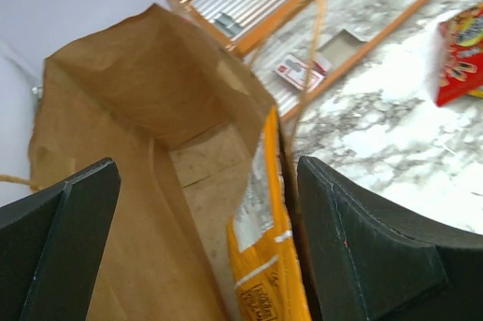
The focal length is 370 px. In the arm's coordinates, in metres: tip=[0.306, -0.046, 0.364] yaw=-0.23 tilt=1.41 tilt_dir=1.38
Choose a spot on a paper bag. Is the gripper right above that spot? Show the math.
Paper bag: pixel (145, 93)
Where the gripper would land: (271, 251)
Offset right in the picture: about -0.130 m
Offset up in the picture: about 0.177 m
Picture right, in the arm's axes = (cos(yaw), sin(yaw)) = (cos(-0.23), sin(-0.23)) = (0.974, -0.228)
Picture up, in the arm's axes = (-sin(yaw), cos(yaw)) = (0.228, 0.974)
Move = offset right * picture right + offset up * picture up = -0.130 * (0.974, -0.228) + 0.177 * (0.228, 0.974) = (-0.086, 0.202) m
New position = tip + move = (0.306, -0.046) + (-0.086, 0.202) = (0.220, 0.156) m
Length of the move = sqrt((-0.086)^2 + 0.202^2) = 0.220 m
Lined up (within 0.02 m)? 0.220 >= 0.02, so no
